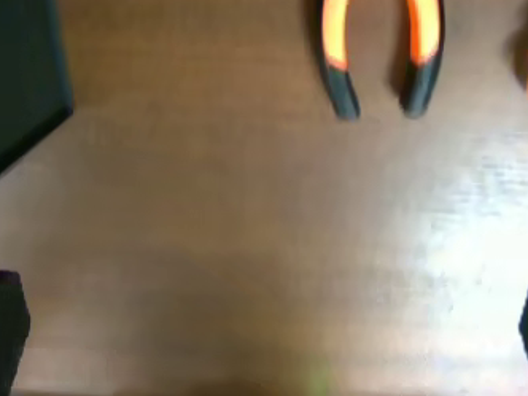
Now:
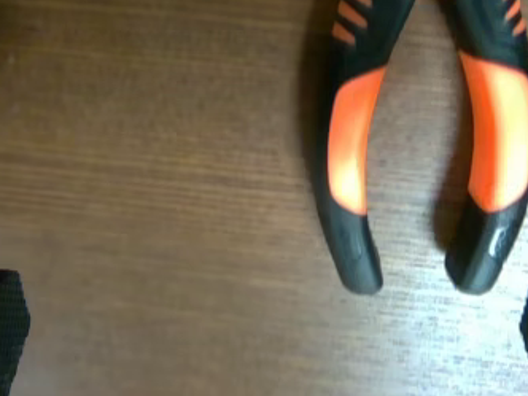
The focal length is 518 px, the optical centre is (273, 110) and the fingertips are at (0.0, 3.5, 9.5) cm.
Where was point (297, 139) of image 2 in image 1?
[305, 30]
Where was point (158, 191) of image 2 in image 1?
[223, 69]
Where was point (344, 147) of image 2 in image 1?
[332, 28]
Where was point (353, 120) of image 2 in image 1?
[337, 10]
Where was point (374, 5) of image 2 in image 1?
out of view
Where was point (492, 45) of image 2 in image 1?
out of view
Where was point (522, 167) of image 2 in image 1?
[435, 34]
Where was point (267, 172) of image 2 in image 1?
[288, 53]
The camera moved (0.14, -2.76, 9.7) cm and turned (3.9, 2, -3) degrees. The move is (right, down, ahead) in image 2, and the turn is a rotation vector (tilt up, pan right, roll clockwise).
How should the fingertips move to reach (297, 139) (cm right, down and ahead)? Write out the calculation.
Match in image 1: (305, 30)
Lens distortion: small
Without the rotation = (305, 30) rotated by (-3.9, -2, 3) degrees = (290, 67)
Parallax in y = 67 - 139 = -72 px
Pixels from centre = 67 - 110 = -43 px
Depth = (focal length * move down - pixels from centre * move ahead) / parallax = (518 * (-2.76) - (-43) * 9.7) / (-72) = (-1429.68 - (-417.1)) / (-72) = -1012.58 / (-72) = 14.1 cm
Right of the camera = (x - centre x) * depth / focal length = (297 - 273) * 14.1 / 518 = 0.7 cm
Down from the camera = (y - centre y) * depth / focal length = (139 - 110) * 14.1 / 518 = 0.8 cm
Offset = (right, down, depth) - fingertips = (0.7, 0.8, 14.1) - (0.0, 3.5, 9.5) = (0.7, -2.7, 4.6) cm
Between the fingers? no
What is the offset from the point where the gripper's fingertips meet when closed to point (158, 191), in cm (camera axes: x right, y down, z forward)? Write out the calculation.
Match in image 1: (223, 69)
Lens distortion: small
Without the rotation = (223, 69) rotated by (-3.9, -2, 3) degrees = (206, 101)
Parallax in y = 101 - 191 = -90 px
Pixels from centre = 101 - 110 = -9 px
Depth = (focal length * move down - pixels from centre * move ahead) / parallax = (518 * (-2.76) - (-9) * 9.7) / (-90) = (-1429.68 - (-87.3)) / (-90) = -1342.38 / (-90) = 14.9 cm
Right of the camera = (x - centre x) * depth / focal length = (158 - 273) * 14.9 / 518 = -3.3 cm
Down from the camera = (y - centre y) * depth / focal length = (191 - 110) * 14.9 / 518 = 2.3 cm
Offset = (right, down, depth) - fingertips = (-3.3, 2.3, 14.9) - (0.0, 3.5, 9.5) = (-3.3, -1.2, 5.4) cm
Between the fingers? no
